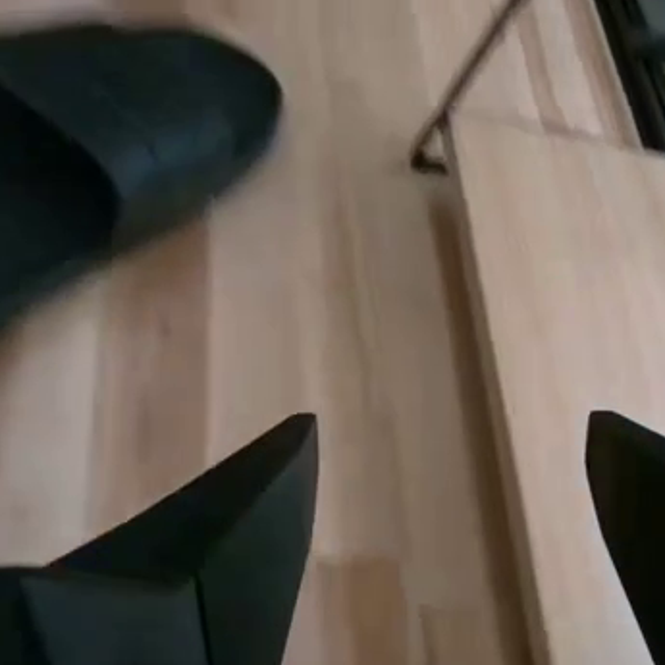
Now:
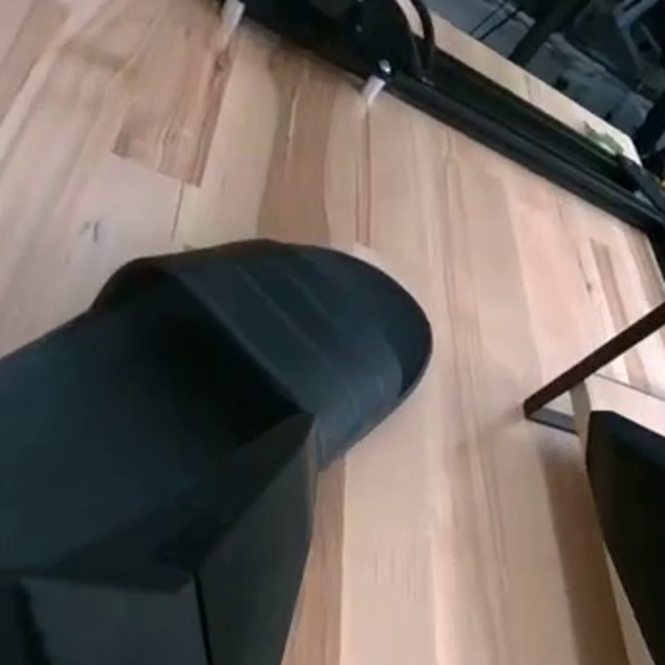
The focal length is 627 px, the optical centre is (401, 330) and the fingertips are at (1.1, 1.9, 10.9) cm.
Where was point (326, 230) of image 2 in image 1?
out of view
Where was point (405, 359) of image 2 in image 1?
[241, 128]
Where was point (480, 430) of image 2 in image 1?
[359, 189]
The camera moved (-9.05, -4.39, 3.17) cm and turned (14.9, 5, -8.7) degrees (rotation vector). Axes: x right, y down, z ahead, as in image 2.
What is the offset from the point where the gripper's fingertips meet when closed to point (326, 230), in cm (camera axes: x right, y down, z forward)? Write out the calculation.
Match in image 1: out of view, so can't triangulate
Depth by eye ≈ 35.3 cm
Right of the camera = (x − centre x) × depth / focal length = (326 − 401) × 35.3 / 627 = -4.2 cm
Down from the camera = (y − centre y) × depth / focal length = (230 − 330) × 35.3 / 627 = -5.6 cm
From the fingertips = (right, down, depth) − fingertips = (-4.2, -5.6, 35.3) − (1.1, 1.9, 10.9) = (-5.3, -7.5, 24.4) cm
Between the fingers? no
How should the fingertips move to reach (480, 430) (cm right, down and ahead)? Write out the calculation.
Match in image 1: (359, 189)
Lens distortion: small
Corrected for the turn = (359, 189) rotated by (-14.9, -5, 8.7) degrees = (315, 345)
Parallax in x = 315 − 480 = -165 px
Pixels from centre = 315 − 401 = -86 px
Depth = (focal length × move right − pixels from centre × move ahead) / parallax = (627 × (-9.05) − (-86) × 3.17) / (-165) = (-5674.35 − (-272.62)) / (-165) = -5401.73 / (-165) = 32.7 cm
Right of the camera = (x − centre x) × depth / focal length = (480 − 401) × 32.7 / 627 = 4.1 cm
Down from the camera = (y − centre y) × depth / focal length = (430 − 330) × 32.7 / 627 = 5.2 cm
From the fingertips = (right, down, depth) − fingertips = (4.1, 5.2, 32.7) − (1.1, 1.9, 10.9) = (3.0, 3.3, 21.8) cm
Between the fingers? no
